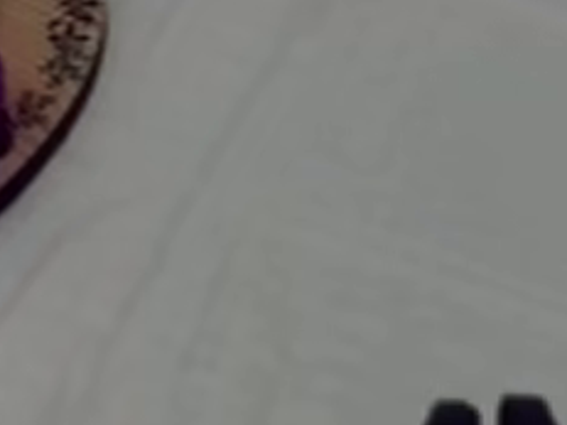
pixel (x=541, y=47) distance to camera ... 43 cm
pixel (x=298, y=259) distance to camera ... 34 cm
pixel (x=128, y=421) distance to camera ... 29 cm
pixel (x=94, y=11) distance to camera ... 42 cm
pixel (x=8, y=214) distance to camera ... 35 cm
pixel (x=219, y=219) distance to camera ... 35 cm
